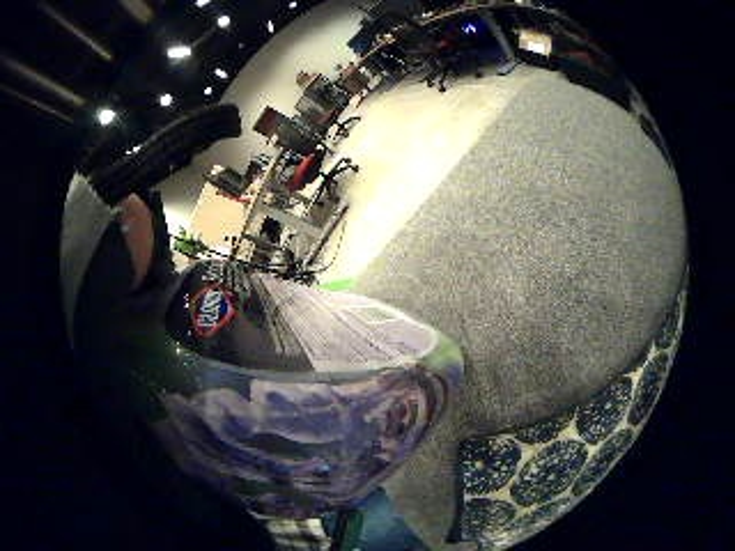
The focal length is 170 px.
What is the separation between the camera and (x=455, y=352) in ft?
0.30
